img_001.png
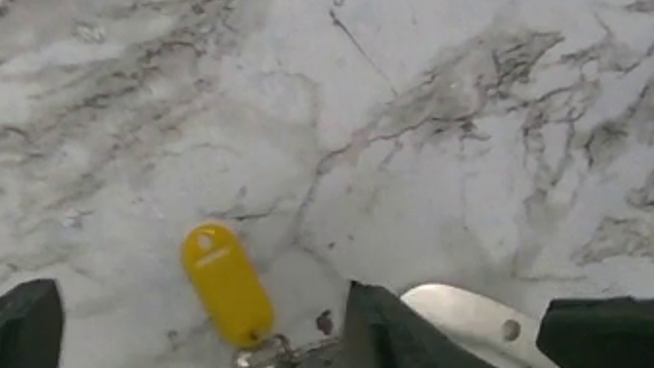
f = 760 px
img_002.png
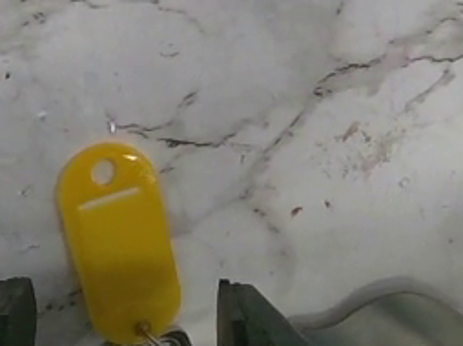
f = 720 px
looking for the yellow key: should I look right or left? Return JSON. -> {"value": "left"}
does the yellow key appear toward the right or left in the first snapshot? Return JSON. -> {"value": "left"}
